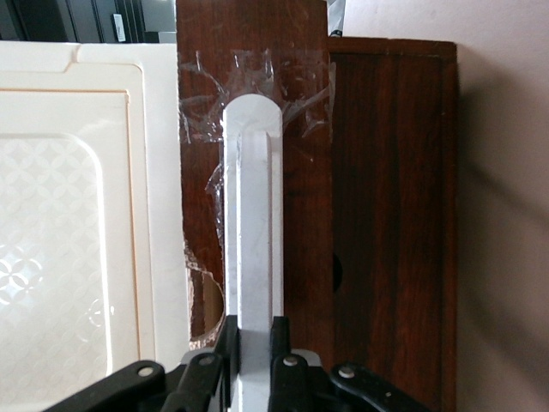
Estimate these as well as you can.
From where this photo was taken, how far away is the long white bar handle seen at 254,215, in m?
About 0.140 metres
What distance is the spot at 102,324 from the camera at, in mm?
About 251 millimetres
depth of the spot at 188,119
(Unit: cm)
About 17.0 centimetres
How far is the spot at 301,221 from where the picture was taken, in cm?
About 17.6 centimetres
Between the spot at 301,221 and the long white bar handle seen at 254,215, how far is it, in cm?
About 4.3 centimetres
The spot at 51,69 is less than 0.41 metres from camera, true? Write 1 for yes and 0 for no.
1
